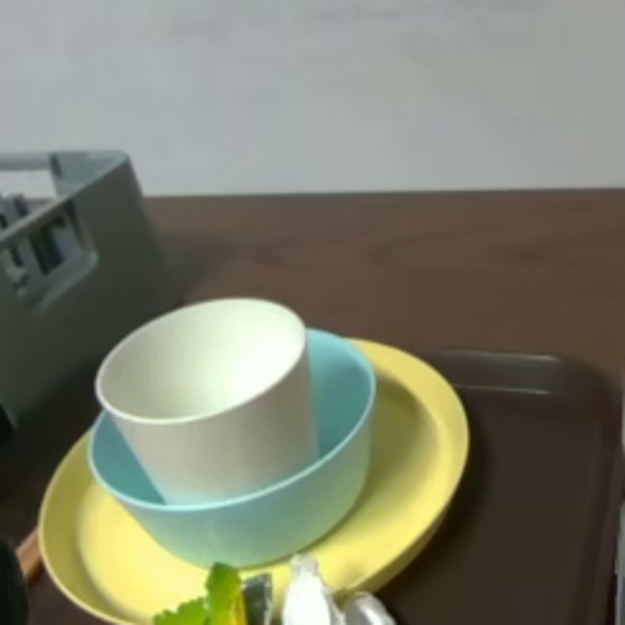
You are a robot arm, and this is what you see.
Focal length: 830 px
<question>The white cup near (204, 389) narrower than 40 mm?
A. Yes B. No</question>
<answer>B</answer>
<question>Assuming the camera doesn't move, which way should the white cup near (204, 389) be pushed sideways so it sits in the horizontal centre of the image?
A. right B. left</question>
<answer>A</answer>
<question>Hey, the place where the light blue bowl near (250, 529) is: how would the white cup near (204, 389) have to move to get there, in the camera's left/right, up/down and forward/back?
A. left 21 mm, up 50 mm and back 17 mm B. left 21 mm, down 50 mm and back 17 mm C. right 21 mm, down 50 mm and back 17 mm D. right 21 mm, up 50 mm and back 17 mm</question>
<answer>C</answer>
